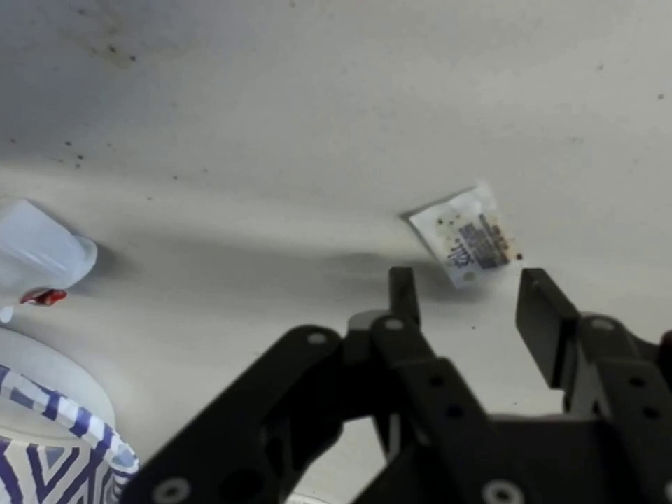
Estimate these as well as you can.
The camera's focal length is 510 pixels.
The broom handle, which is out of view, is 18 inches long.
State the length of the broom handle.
The broom handle is 18 inches long.
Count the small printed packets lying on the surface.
There is one small printed packet.
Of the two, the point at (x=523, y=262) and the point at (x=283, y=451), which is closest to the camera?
Looks like the point at (x=283, y=451).
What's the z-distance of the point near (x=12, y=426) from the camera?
I'd estimate 288 millimetres.
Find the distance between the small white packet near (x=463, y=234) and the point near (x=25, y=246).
About 143 millimetres, straight-line.
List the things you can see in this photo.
A small white packet with dark print, a white container with a bit of red on it, a blue-and-white patterned item, and black gripper fingers are in view on a pale surface.
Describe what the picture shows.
A black robotic gripper is poised over a pale, speckled surface near a small printed packet, with a white container and a blue-and-white patterned object off to the left.
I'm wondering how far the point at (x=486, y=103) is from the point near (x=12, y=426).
Straight line: 294 millimetres.
